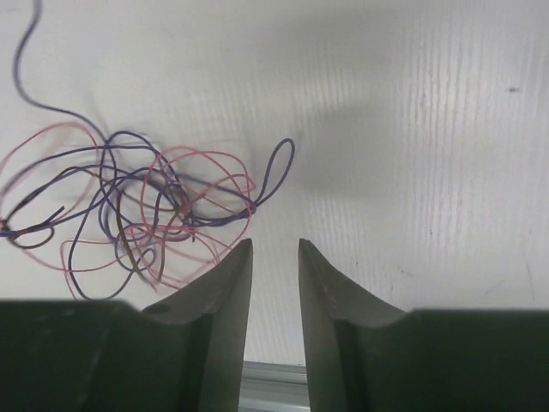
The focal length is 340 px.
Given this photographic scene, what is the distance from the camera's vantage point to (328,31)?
0.18 m

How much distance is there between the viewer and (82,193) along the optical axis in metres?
0.26

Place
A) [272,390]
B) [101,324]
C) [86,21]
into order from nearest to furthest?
1. [101,324]
2. [86,21]
3. [272,390]

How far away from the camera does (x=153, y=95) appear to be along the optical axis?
21.8cm

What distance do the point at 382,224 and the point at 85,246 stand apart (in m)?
0.23

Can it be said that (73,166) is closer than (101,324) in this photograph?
No

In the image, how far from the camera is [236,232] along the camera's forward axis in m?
0.23

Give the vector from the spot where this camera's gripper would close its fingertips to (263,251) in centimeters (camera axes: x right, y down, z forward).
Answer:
(-0.9, 1.4, 8.6)

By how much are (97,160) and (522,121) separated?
0.27 meters

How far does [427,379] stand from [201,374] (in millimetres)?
42

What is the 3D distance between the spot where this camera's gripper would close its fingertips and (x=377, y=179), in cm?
8.7

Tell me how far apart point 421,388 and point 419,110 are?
17.9 cm

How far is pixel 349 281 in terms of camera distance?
96 millimetres

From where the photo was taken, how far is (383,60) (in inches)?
7.10

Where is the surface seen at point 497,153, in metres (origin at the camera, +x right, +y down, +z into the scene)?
(0.119, -0.029, 0.182)

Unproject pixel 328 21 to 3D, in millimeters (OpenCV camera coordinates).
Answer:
(26, -100, 181)

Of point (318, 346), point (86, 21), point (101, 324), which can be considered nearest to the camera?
point (101, 324)

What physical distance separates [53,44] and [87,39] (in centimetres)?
2.8

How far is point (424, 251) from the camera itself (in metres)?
0.21

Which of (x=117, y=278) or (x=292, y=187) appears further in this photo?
(x=117, y=278)

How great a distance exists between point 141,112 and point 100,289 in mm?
159

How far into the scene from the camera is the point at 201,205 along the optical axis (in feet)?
0.77

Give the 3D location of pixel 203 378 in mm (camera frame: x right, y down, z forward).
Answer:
(-14, 32, 61)

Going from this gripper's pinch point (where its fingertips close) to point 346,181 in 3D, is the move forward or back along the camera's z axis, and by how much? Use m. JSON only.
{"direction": "forward", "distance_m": 0.057}

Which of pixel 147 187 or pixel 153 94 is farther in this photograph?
pixel 147 187

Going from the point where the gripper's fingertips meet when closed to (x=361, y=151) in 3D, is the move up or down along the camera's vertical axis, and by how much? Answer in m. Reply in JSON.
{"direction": "up", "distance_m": 0.050}

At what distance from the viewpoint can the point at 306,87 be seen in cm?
19.4
